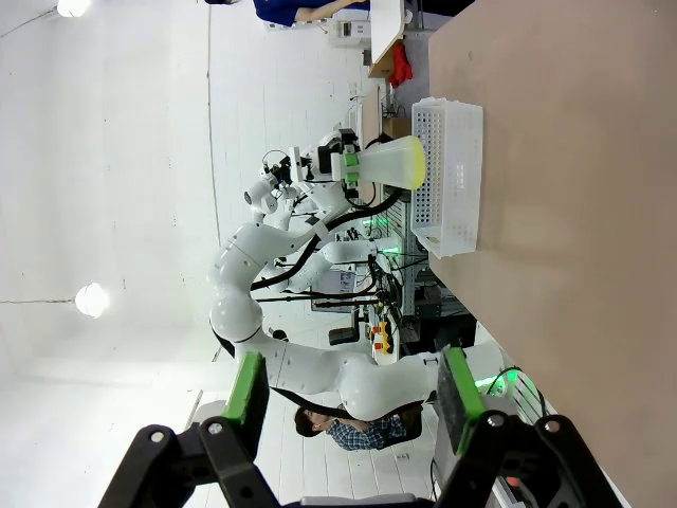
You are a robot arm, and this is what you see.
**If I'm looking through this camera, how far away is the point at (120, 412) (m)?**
Approximately 2.97 metres

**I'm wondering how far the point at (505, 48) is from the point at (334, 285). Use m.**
Approximately 2.29 metres

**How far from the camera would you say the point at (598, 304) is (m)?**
Approximately 0.36 metres

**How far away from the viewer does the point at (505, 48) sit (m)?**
Approximately 0.49 metres

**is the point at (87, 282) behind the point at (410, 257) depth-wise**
Yep

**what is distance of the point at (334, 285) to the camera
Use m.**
Approximately 2.71 metres

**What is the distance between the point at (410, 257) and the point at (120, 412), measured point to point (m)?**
Approximately 2.99 metres

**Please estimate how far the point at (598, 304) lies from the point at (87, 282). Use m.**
Approximately 4.79 metres

